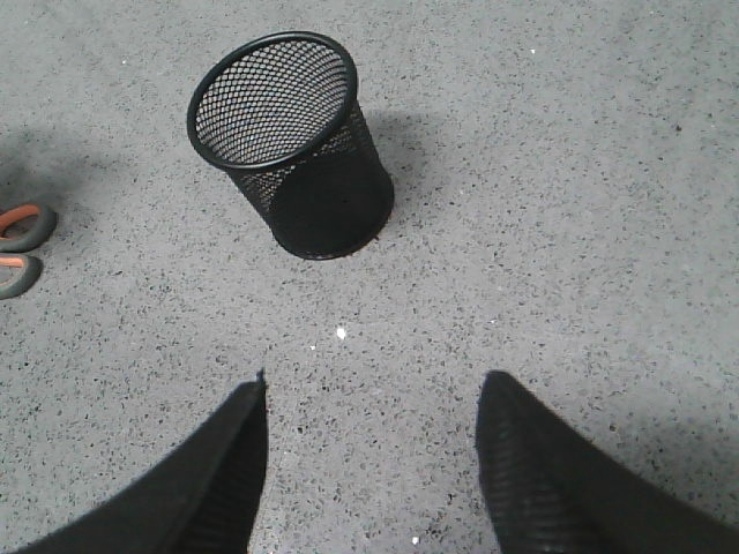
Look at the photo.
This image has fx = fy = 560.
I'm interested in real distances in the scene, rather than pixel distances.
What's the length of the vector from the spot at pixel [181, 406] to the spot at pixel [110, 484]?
5.2 centimetres
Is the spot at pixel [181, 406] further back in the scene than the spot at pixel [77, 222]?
No
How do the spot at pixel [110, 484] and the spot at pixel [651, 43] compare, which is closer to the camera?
The spot at pixel [110, 484]
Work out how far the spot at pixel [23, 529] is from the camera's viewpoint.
30.5 centimetres
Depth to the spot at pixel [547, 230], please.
31.2 centimetres
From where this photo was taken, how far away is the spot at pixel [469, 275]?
31.1 centimetres
